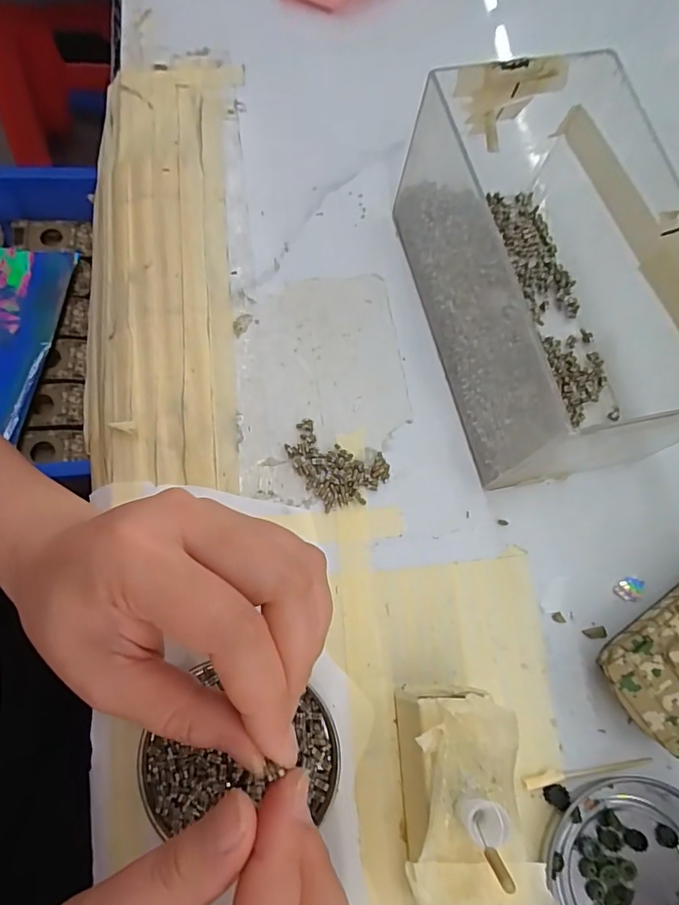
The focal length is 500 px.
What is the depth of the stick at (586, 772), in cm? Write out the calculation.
Edge pixels: (523, 785), (649, 757)
Actual span ≈ 5.5 cm
Apparent span = sqrt((649 - 523)^2 + (785 - 757)^2) = 129 px
Depth = focal length * actual span / apparent span = 500 * 5.5 / 129 = 21.3 cm
